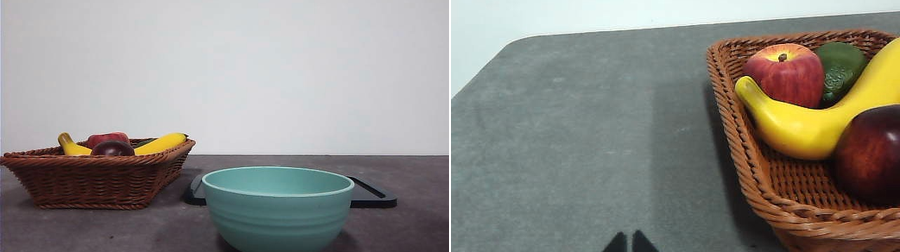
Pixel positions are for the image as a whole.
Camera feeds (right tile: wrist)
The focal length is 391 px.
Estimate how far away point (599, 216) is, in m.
0.30
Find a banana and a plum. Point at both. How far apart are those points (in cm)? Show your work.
Banana: pixel (818, 114), depth ≈ 30.0 cm
Plum: pixel (870, 152), depth ≈ 25.2 cm
Offset in the image plane ≈ 3.1 cm
Depth offset = 30.0 − 25.2 = 4.8 cm
Distance = √(offset in the image plane² + depth offset²) = √(3.1² + 4.8²) = 5.7 cm
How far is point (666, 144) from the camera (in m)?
0.38
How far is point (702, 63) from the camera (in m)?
0.54
